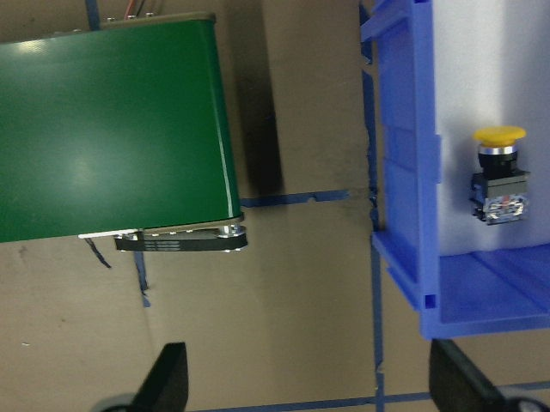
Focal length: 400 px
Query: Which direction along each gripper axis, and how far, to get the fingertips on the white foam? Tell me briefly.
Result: Looks like 0.17 m to the right, 0.17 m up and 0.19 m forward.
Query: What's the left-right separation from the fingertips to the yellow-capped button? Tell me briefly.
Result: Close to 0.18 m to the right.
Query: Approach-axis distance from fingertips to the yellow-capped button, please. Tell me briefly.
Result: Estimated 0.19 m.
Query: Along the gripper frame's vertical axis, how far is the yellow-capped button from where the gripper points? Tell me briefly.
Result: Offset is 0.10 m up.
